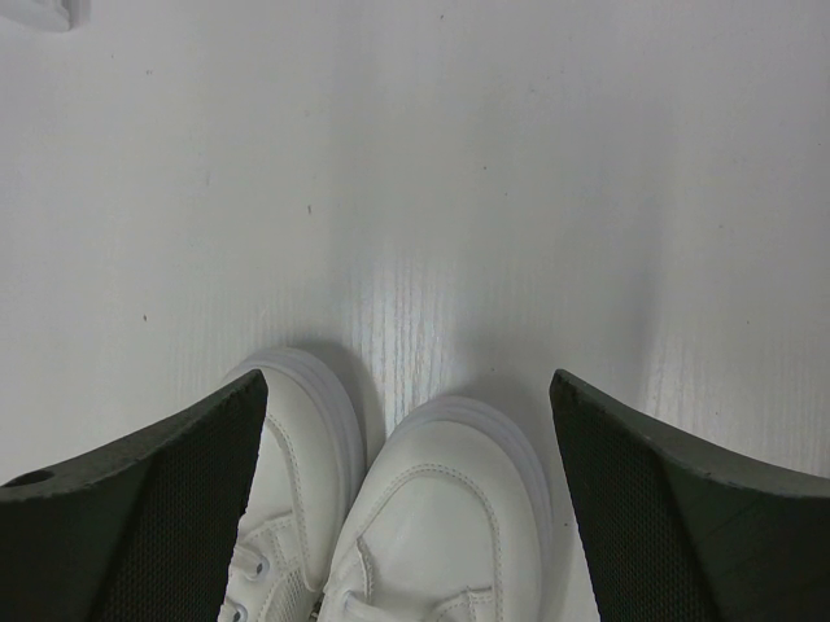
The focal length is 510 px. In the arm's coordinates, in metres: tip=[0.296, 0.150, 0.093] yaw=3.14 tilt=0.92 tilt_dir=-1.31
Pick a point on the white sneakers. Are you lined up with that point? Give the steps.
White sneakers: at (441, 518)
Spot straight below the gripper: (467, 359)
Offset right in the image ≈ -0.001 m
Offset up in the image ≈ -0.055 m
Image right, in the arm's axes = (cos(yaw), sin(yaw)) = (cos(3.14), sin(3.14)) = (-1.000, 0.002)
Image up, in the arm's axes = (-sin(yaw), cos(yaw)) = (-0.002, -1.000)
Move = offset right * image right + offset up * image up = -0.001 * (-1.000, 0.002) + (-0.055) * (-0.002, -1.000) = (0.001, 0.055) m
Goal = tip + move = (0.296, 0.150) + (0.001, 0.055) = (0.297, 0.205) m
Distance to move = sqrt(0.001^2 + 0.055^2) = 0.055 m
Lined up (within 0.02 m)? 0.055 >= 0.02, so no
